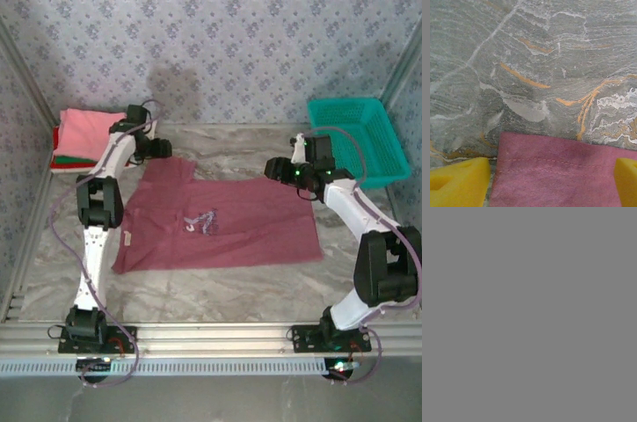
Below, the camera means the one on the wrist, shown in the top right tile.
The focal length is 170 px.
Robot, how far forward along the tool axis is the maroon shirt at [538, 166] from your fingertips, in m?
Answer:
0.007 meters
